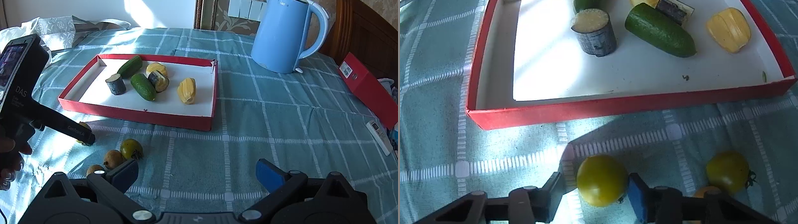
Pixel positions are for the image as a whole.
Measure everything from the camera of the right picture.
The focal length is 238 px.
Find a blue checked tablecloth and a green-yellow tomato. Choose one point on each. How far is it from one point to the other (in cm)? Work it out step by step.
Blue checked tablecloth: pixel (763, 140), depth ≈ 19.0 cm
Green-yellow tomato: pixel (601, 180), depth ≈ 14.6 cm
Gap in the image plane ≈ 16.1 cm
Depth gap = 19.0 − 14.6 = 4.4 cm
Straight-line distance = √(gap in the image plane² + depth gap²) = √(16.1² + 4.4²) = 16.7 cm
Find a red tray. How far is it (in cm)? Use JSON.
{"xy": [629, 108], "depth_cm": 18.1}
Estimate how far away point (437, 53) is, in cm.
22.6
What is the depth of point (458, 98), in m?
0.200
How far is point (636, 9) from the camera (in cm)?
20.6
